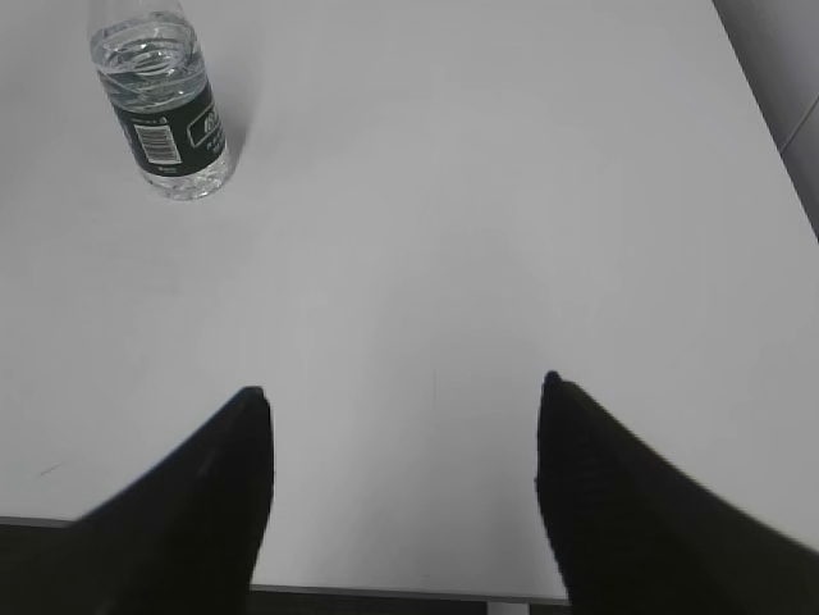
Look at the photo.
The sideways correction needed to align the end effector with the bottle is 5 inches left.
